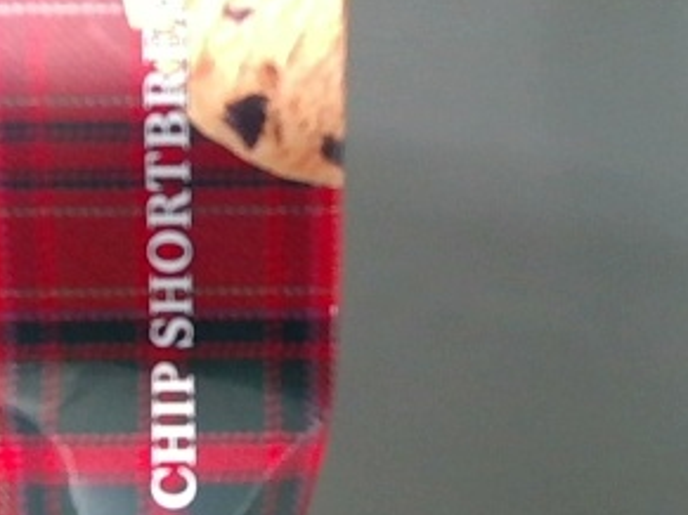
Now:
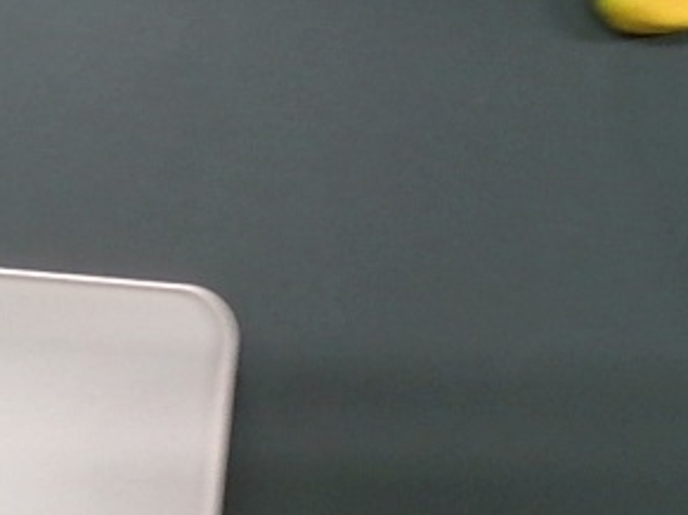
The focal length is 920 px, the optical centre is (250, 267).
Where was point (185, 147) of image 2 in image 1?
hidden
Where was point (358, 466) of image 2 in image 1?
hidden
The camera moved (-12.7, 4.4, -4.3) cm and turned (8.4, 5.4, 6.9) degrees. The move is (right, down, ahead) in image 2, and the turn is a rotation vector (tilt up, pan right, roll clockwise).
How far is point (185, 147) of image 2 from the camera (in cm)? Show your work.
Match in image 1: hidden, so can't triangulate
Depth by eye ≈ 53.7 cm
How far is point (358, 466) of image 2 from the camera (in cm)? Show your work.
Match in image 1: hidden, so can't triangulate
Depth by eye ≈ 57.3 cm
